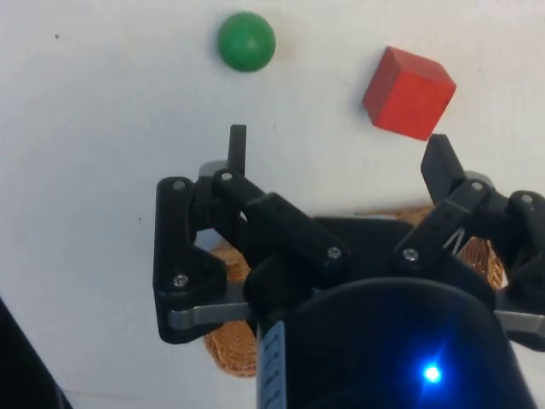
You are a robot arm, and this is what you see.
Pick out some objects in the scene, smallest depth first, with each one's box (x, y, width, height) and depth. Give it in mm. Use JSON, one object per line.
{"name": "green ball", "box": [218, 12, 58, 60], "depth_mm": 378}
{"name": "red cube", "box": [363, 47, 93, 94], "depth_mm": 396}
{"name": "brown wicker basket", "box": [204, 207, 299, 170], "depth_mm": 578}

